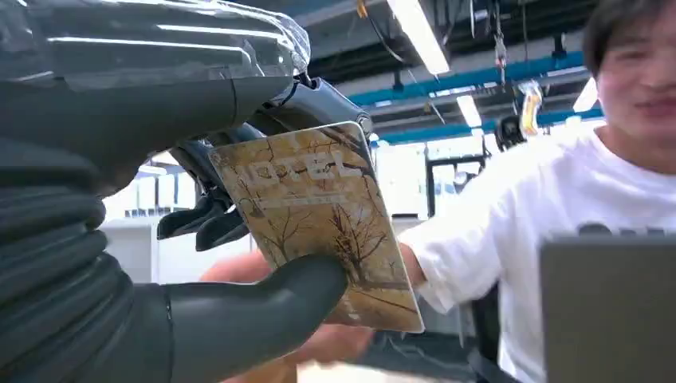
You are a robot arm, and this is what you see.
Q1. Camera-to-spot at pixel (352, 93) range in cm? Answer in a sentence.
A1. From the viewpoint of this photo, the spot at pixel (352, 93) is 405 cm away.

